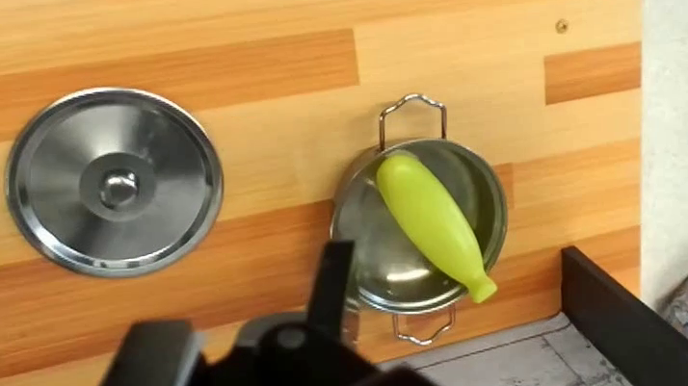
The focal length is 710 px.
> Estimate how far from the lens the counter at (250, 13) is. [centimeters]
about 36.0 cm
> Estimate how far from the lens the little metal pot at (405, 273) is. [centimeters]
about 41.3 cm
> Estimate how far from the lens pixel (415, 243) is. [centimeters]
about 39.0 cm
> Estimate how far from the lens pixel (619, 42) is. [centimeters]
about 40.3 cm
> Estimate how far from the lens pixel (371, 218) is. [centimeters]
about 39.9 cm
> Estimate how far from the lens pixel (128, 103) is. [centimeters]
about 36.0 cm
